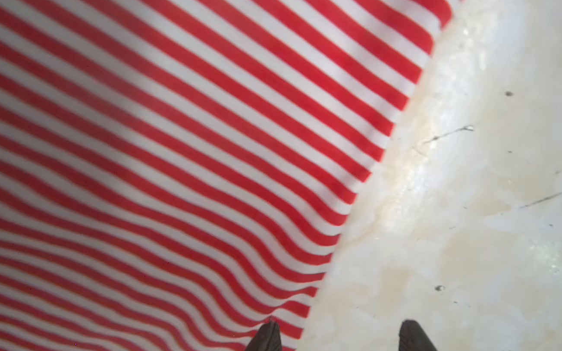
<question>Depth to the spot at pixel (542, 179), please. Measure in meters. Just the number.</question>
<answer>0.108</answer>
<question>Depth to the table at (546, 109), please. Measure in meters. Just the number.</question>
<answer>0.099</answer>
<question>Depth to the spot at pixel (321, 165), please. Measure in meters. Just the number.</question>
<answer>0.114</answer>
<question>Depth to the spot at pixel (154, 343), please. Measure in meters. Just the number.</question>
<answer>0.150</answer>
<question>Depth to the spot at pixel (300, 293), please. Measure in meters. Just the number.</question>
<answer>0.136</answer>
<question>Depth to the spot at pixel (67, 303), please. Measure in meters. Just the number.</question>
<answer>0.144</answer>
